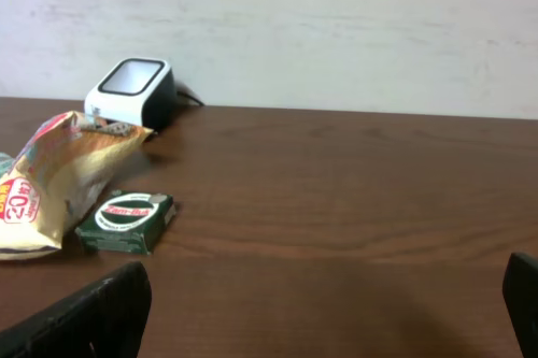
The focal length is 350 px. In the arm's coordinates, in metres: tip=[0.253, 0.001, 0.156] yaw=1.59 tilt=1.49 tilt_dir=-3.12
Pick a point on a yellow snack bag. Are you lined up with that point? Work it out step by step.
Yellow snack bag: pixel (40, 198)
Spot straight below the gripper: below the image
Error right in the image ≈ -0.226 m
Error up in the image ≈ 0.163 m
Image right, in the arm's axes = (cos(yaw), sin(yaw)) = (cos(1.59), sin(1.59)) = (-0.019, 1.000)
Image up, in the arm's axes = (-sin(yaw), cos(yaw)) = (-1.000, -0.019)
Move = error right * image right + error up * image up = -0.226 * (-0.019, 1.000) + 0.163 * (-1.000, -0.019) = (-0.159, -0.229) m
New position = tip + move = (0.253, 0.001) + (-0.159, -0.229) = (0.094, -0.228) m
Length of the move = sqrt((-0.159)^2 + (-0.229)^2) = 0.279 m
Lined up (within 0.02 m)? 0.279 >= 0.02, so no
